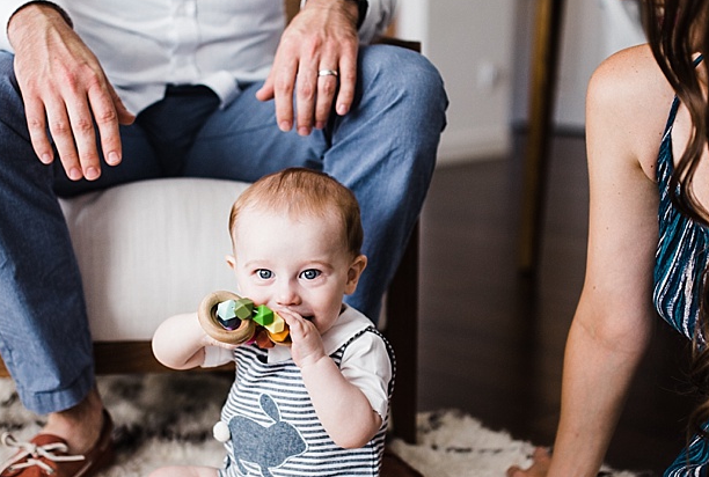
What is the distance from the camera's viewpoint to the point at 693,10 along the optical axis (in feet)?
2.68

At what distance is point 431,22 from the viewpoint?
4.35 meters

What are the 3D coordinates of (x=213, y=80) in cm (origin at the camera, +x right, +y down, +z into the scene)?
(-18, -21, 140)

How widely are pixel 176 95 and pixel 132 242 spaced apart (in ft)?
0.75

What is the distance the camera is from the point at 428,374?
71.3 inches

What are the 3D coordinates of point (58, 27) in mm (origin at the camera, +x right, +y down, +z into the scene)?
(-327, -234, 1178)

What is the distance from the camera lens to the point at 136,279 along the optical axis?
130cm

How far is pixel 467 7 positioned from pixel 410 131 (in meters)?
3.41

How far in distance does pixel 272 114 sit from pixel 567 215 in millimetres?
2038

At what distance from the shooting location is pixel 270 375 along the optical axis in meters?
1.08

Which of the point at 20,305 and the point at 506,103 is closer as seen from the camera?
the point at 20,305

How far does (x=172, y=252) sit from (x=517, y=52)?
435 cm

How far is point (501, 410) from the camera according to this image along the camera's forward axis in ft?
5.38

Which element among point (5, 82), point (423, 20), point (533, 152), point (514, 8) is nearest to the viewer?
point (5, 82)

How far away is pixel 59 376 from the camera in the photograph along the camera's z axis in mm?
1257

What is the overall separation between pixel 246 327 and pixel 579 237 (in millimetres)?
2079

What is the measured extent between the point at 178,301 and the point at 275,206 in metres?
0.34

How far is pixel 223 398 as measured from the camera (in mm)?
1616

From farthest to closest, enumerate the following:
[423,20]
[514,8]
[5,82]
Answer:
[514,8] → [423,20] → [5,82]

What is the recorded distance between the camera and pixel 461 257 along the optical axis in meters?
2.74

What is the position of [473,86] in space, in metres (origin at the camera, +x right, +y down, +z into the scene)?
(0.51, -0.66, 4.67)

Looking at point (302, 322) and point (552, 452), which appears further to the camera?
point (552, 452)
